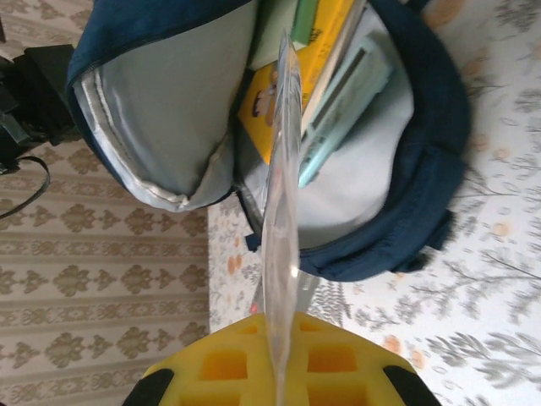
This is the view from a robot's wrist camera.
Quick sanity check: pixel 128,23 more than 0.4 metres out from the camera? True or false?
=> False
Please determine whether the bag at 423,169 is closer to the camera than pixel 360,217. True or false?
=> True
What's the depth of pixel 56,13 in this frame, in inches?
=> The range from the camera to pixel 56,13 is 24.4 inches.
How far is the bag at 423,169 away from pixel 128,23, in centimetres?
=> As the crow flies, the bag at 423,169 to pixel 128,23 is 23.7 centimetres.
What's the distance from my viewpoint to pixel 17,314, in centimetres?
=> From the viewpoint of this photo, pixel 17,314 is 65.9 centimetres away.
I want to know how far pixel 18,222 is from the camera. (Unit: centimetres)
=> Seen from the camera, pixel 18,222 lies at a depth of 69.9 centimetres.
